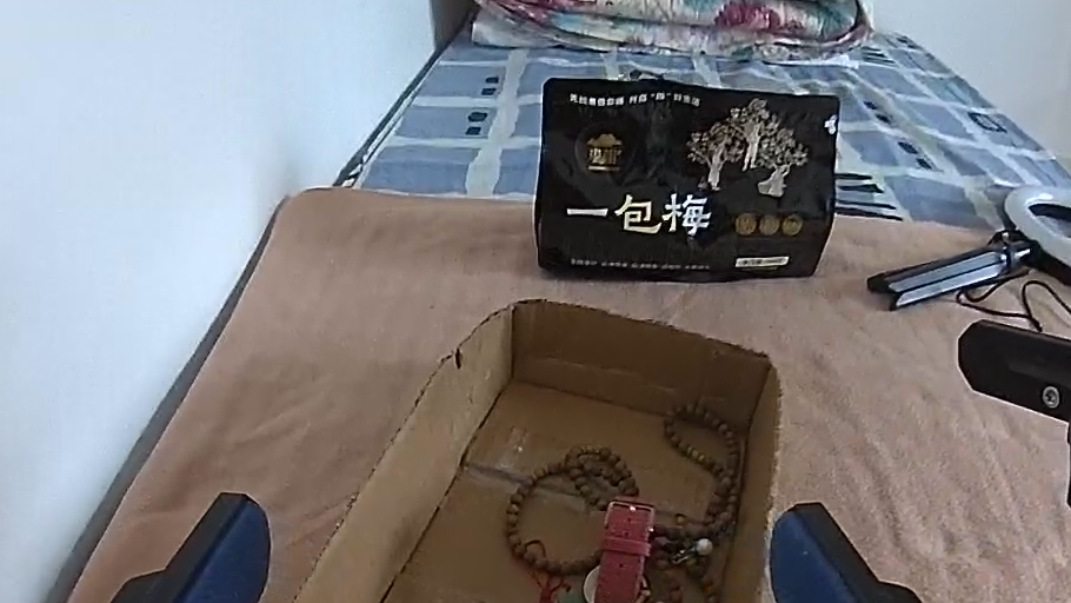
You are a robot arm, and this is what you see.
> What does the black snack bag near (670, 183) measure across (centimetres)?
about 14.8 cm
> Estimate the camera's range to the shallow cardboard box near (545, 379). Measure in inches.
about 17.7 in
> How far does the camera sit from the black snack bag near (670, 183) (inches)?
about 20.7 in
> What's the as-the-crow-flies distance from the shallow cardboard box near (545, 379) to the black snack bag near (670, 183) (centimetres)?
about 18.5 cm
